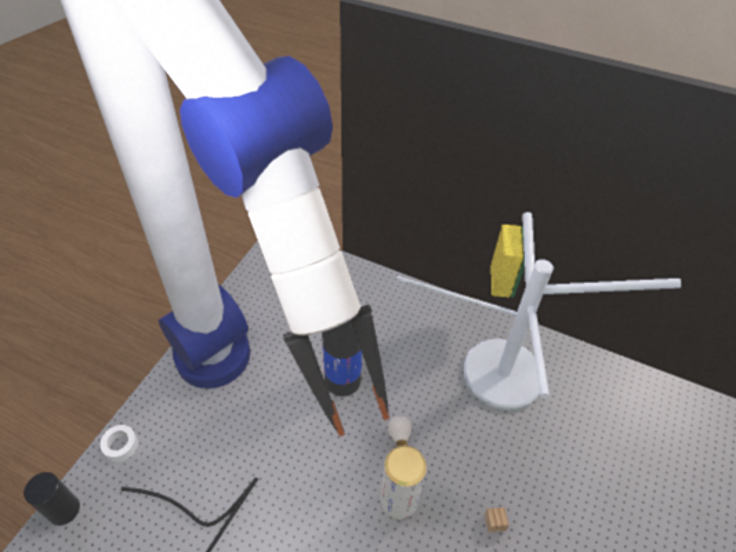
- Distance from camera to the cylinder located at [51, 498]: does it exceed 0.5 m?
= Yes.
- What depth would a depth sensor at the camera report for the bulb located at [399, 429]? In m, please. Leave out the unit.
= 0.904
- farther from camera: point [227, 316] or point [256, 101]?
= point [227, 316]
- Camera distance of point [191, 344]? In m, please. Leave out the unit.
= 0.885
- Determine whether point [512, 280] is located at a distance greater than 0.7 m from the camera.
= Yes.
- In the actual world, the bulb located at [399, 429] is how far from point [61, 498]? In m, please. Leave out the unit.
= 0.474
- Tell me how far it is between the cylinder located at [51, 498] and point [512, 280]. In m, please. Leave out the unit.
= 0.715
